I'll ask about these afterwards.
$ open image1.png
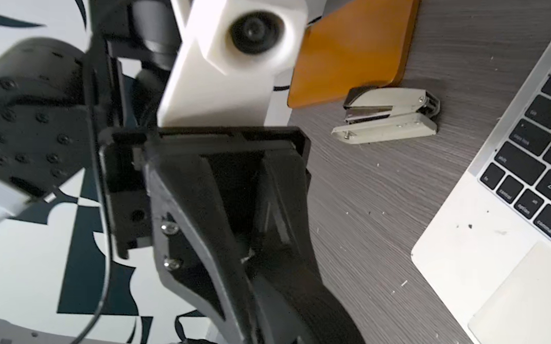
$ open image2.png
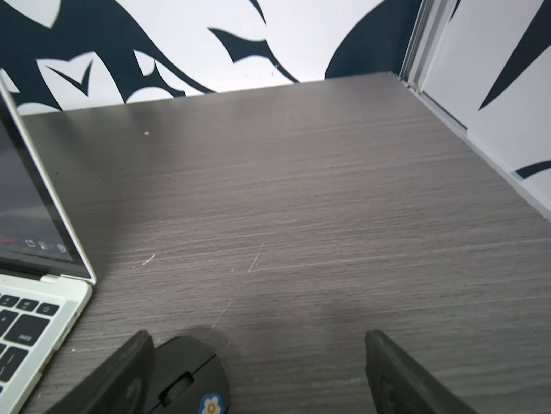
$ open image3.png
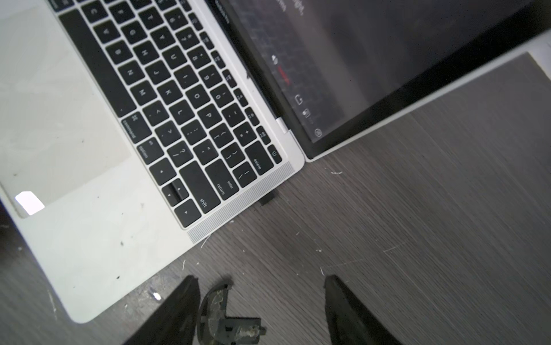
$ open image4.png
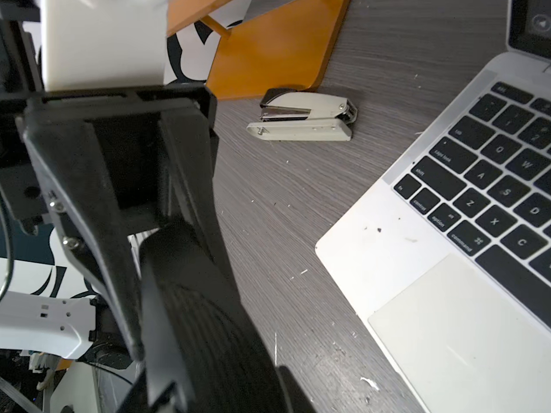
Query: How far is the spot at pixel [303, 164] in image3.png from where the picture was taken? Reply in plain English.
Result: The camera depth at the spot at pixel [303, 164] in image3.png is 181 millimeters.
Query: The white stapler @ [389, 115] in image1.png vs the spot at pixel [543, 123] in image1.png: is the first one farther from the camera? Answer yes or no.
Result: Yes
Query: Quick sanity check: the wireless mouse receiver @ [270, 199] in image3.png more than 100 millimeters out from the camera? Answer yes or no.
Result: Yes
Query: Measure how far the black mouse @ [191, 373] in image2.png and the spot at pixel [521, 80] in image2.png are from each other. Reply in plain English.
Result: The actual distance between the black mouse @ [191, 373] in image2.png and the spot at pixel [521, 80] in image2.png is close to 448 millimeters.
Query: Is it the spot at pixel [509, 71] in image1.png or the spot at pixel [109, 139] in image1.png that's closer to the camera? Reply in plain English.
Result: Comparing the spot at pixel [509, 71] in image1.png with the spot at pixel [109, 139] in image1.png, the nearer to the camera is the spot at pixel [109, 139] in image1.png.
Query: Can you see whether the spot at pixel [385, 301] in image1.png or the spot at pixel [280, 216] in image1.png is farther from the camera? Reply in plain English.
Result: Between the spot at pixel [385, 301] in image1.png and the spot at pixel [280, 216] in image1.png, the object deeper in the scene is the spot at pixel [385, 301] in image1.png.
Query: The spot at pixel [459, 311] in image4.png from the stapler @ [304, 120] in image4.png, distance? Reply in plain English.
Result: The actual distance between the spot at pixel [459, 311] in image4.png and the stapler @ [304, 120] in image4.png is close to 229 millimeters.
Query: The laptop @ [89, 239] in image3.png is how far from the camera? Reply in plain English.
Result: The distance between the lens and the laptop @ [89, 239] in image3.png is 147 millimeters.
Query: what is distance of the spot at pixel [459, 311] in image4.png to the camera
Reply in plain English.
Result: The spot at pixel [459, 311] in image4.png sits 239 millimeters from the camera.
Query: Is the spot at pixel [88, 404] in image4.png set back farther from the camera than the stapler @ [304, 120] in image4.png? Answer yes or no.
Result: Yes
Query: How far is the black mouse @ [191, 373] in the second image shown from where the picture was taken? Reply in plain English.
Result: In camera coordinates, the black mouse @ [191, 373] in the second image shown has a depth of 135 millimeters.
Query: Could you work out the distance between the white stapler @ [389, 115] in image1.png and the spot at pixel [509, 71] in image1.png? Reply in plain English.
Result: The spot at pixel [509, 71] in image1.png lies at a distance from the white stapler @ [389, 115] in image1.png of about 126 millimeters.
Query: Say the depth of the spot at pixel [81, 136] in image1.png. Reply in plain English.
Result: From the lens, the spot at pixel [81, 136] in image1.png is about 224 millimeters away.
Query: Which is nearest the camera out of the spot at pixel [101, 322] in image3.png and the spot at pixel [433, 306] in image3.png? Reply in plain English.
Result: Comparing the spot at pixel [101, 322] in image3.png and the spot at pixel [433, 306] in image3.png, the smaller distance from the camera belongs to the spot at pixel [101, 322] in image3.png.
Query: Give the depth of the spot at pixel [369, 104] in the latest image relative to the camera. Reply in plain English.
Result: The z-distance from the camera to the spot at pixel [369, 104] in the latest image is 339 millimeters.
